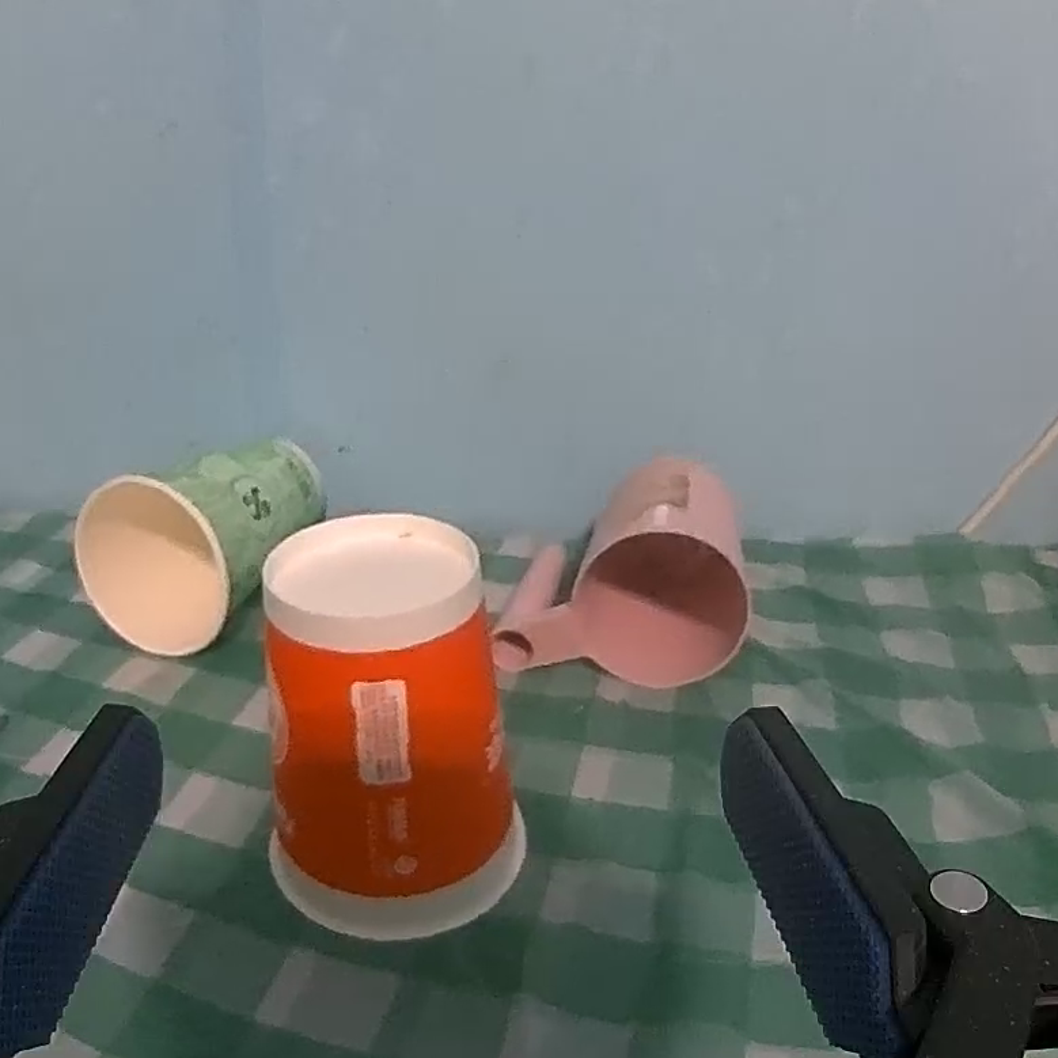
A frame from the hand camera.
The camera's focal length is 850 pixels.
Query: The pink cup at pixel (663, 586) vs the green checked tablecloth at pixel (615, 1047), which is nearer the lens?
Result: The green checked tablecloth
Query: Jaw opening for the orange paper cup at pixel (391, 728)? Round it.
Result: About 0.06 meters
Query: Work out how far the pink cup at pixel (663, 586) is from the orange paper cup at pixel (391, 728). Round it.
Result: About 0.21 meters
